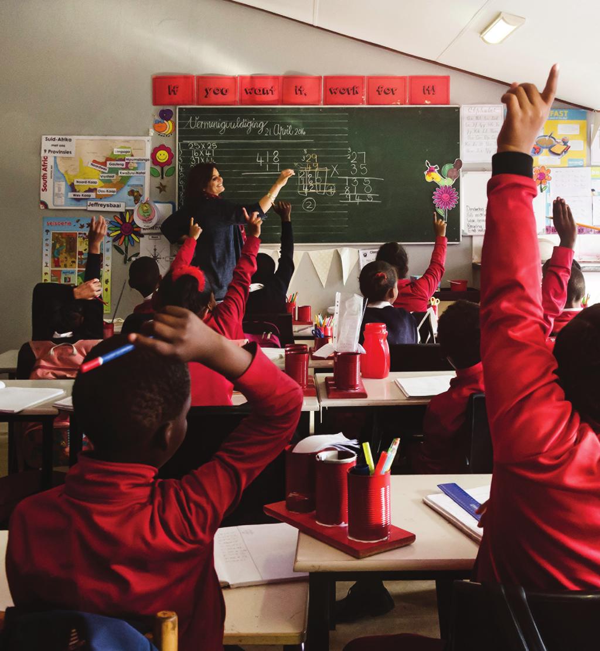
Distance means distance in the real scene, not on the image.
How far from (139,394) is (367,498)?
47cm

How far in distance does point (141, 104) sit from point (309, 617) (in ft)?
16.8

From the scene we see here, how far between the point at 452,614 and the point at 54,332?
326 centimetres

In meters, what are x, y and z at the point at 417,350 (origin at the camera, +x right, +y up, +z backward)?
(0.53, -0.11, -3.09)

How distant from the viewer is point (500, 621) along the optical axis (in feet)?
2.53

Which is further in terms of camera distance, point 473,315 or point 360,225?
point 360,225

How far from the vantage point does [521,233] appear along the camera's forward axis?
2.93ft

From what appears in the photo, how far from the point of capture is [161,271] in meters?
5.59

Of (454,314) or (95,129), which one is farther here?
(95,129)

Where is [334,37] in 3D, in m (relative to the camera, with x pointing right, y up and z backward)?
(0.28, 2.30, -5.44)

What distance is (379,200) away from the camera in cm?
557

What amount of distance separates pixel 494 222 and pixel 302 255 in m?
4.75

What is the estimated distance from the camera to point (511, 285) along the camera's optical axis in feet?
2.93

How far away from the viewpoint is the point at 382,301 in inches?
129

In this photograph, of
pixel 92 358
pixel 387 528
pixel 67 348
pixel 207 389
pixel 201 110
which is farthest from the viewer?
pixel 201 110

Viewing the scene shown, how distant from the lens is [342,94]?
548 centimetres

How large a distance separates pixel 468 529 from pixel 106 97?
203 inches

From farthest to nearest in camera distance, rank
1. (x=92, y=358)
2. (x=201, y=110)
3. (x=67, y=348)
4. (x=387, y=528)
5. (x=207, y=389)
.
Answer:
(x=201, y=110), (x=67, y=348), (x=207, y=389), (x=387, y=528), (x=92, y=358)

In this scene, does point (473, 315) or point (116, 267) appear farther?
point (116, 267)

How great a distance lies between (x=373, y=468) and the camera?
1232 mm

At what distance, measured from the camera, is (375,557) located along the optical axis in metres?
1.18

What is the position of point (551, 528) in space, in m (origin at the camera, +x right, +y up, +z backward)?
(0.34, -0.27, -0.91)

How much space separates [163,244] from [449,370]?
10.3 ft
